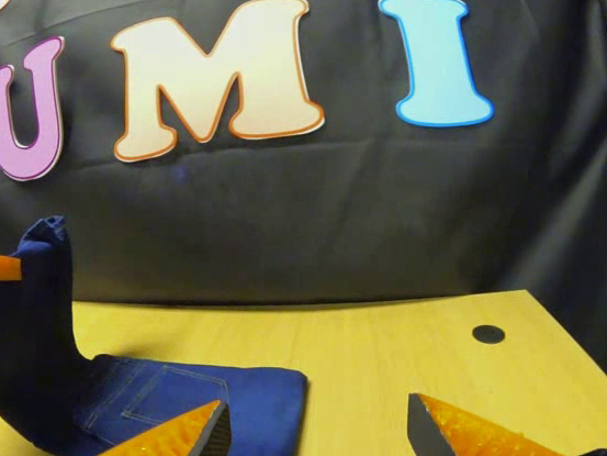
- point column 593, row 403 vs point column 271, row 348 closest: point column 593, row 403
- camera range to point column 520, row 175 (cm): 54.3
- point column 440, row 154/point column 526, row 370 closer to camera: point column 526, row 370
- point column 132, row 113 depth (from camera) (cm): 55.3
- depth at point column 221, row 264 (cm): 64.0
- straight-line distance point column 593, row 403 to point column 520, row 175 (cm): 44.7
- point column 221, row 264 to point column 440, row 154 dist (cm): 44.6
